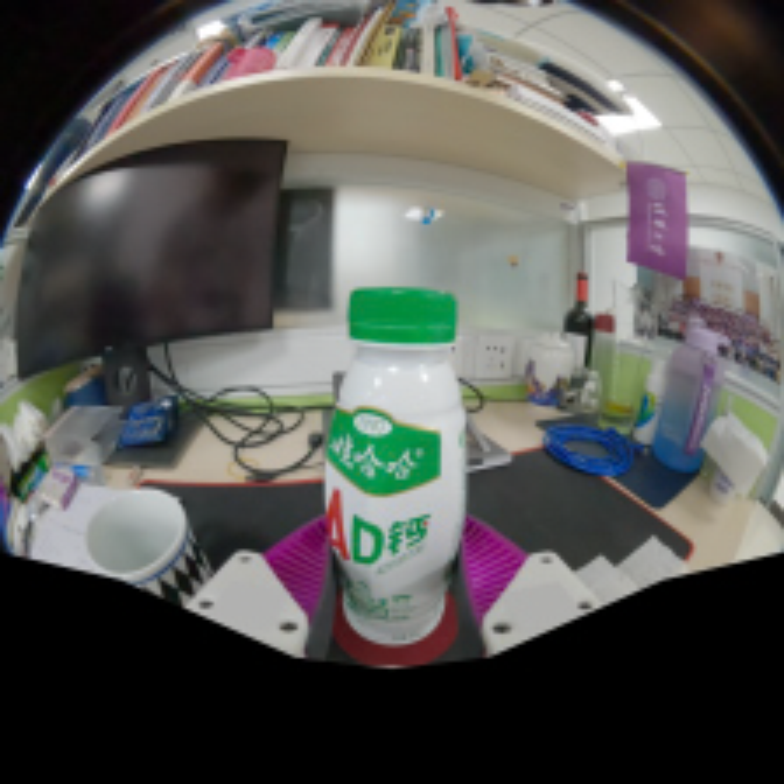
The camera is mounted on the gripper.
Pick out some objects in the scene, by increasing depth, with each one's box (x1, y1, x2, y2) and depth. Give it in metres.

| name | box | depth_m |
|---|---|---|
| black desk mat | [144, 452, 693, 662] | 0.285 |
| blue cable coil | [542, 427, 637, 476] | 0.340 |
| black cable | [150, 343, 329, 483] | 0.456 |
| dark wine bottle | [564, 273, 595, 368] | 0.546 |

